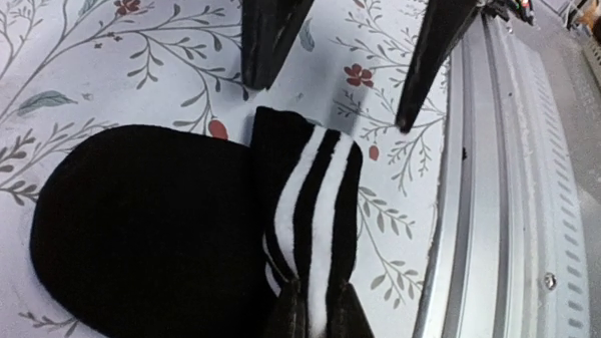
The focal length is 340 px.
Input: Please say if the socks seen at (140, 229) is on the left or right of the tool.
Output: Left.
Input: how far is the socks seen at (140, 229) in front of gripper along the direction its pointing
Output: 0.7 cm.
